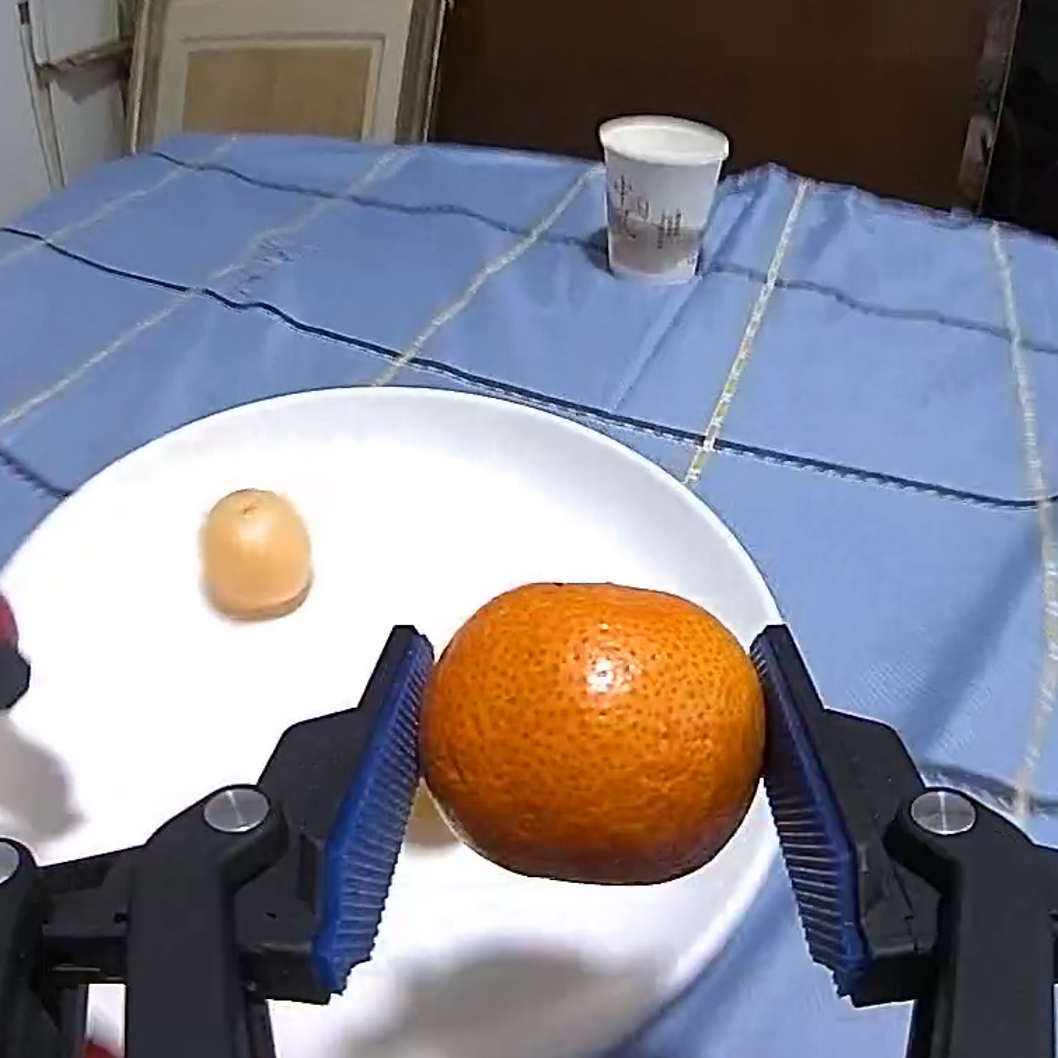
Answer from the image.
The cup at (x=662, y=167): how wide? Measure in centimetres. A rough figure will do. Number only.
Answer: 6
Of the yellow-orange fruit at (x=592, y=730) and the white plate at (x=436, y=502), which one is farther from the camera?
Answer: white plate
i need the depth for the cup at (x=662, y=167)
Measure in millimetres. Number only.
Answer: 455
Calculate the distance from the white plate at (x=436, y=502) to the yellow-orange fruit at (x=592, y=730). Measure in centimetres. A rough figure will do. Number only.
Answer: 24
